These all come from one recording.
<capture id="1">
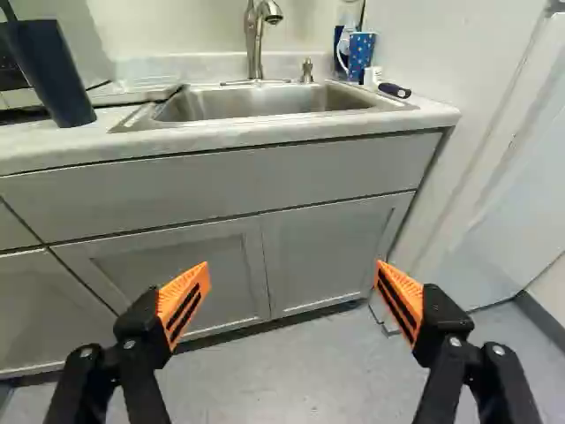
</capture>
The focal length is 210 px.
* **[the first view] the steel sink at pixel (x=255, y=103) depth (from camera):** 77.1 cm
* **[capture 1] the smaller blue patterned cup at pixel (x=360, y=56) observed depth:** 72.9 cm
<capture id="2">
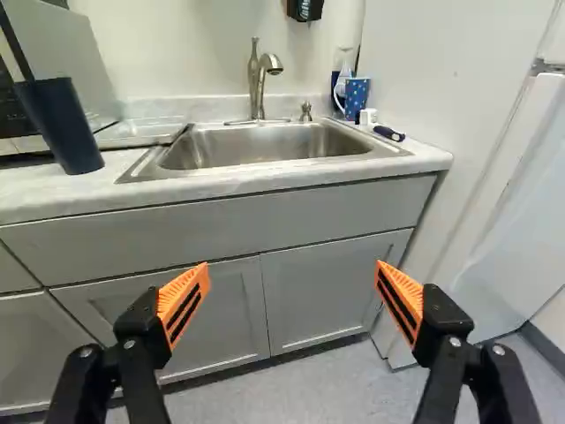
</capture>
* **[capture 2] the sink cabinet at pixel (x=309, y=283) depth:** 62.3 cm
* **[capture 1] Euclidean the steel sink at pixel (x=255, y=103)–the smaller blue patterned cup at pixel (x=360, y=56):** 40.4 cm
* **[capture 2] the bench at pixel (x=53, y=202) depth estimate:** 34.8 cm
